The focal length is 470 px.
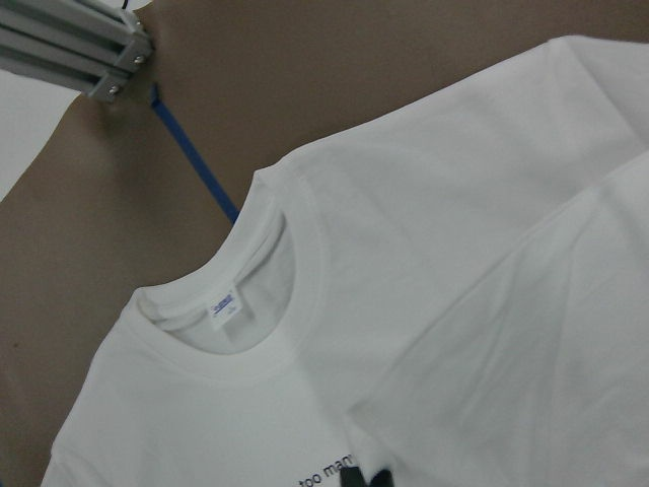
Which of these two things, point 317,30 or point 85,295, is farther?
point 85,295

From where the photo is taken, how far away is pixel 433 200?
294 mm

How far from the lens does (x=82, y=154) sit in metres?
0.41

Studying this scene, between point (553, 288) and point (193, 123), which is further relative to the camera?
point (193, 123)

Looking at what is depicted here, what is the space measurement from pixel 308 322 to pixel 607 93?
0.751 feet

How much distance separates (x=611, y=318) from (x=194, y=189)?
0.29m

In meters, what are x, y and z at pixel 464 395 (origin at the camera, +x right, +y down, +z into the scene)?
(0.073, 0.081, 0.247)

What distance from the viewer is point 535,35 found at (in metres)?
0.27

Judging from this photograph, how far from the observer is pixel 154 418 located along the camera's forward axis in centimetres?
39.0

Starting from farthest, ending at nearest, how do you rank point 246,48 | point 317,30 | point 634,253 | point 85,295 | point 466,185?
point 85,295 > point 246,48 > point 317,30 > point 466,185 > point 634,253

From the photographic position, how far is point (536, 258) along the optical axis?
0.26 metres

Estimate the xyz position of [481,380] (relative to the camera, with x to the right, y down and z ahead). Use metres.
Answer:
(0.083, 0.074, 0.251)

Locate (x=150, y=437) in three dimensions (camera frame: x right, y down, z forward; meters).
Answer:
(-0.147, 0.164, 0.393)

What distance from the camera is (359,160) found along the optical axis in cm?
31.1

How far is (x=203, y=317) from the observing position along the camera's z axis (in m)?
0.37

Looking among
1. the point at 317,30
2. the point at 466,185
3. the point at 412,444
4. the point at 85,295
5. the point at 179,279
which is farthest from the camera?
the point at 85,295

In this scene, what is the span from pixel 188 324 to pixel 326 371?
120mm

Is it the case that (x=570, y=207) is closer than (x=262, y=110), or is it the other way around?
(x=570, y=207)

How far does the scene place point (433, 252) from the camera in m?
0.29

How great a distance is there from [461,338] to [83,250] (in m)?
0.33

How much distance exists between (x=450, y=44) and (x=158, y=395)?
0.34 m

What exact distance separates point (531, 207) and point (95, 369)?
37.5cm

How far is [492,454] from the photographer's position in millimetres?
248
